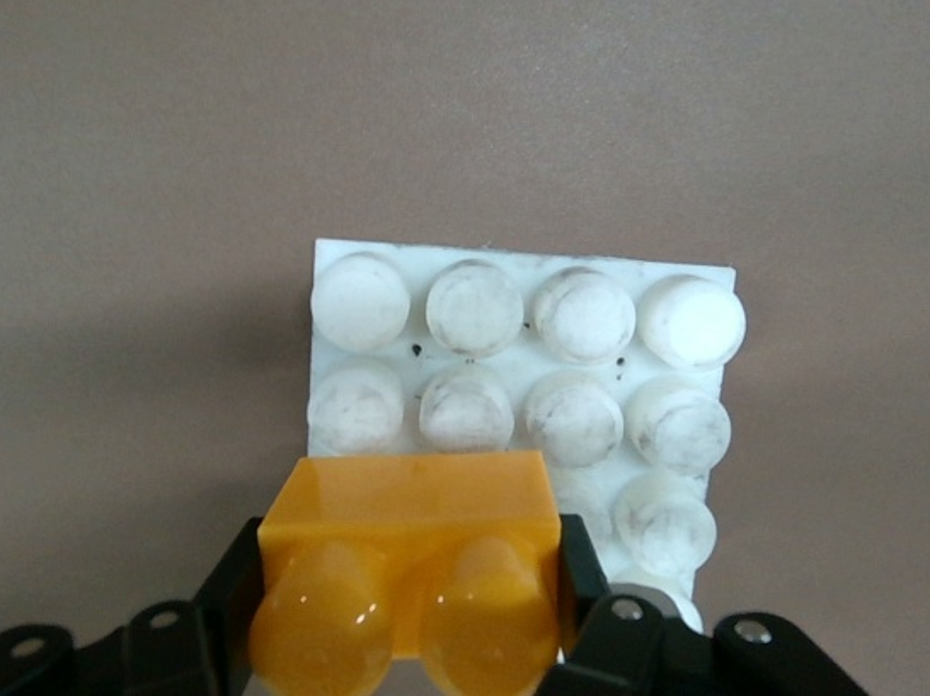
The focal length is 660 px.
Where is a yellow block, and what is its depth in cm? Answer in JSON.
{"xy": [397, 555], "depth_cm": 13.4}
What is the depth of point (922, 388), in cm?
21.0
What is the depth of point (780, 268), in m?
0.203
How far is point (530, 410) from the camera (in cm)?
19.1
